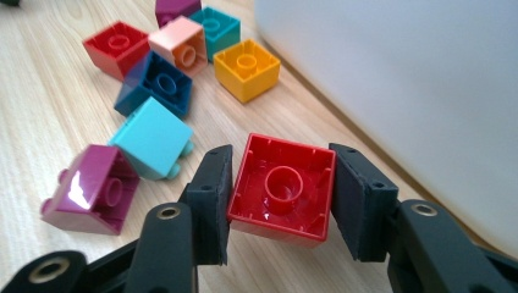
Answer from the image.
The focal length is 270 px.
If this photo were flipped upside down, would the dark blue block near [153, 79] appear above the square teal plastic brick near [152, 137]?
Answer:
no
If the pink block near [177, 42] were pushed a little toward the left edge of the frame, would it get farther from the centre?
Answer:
yes
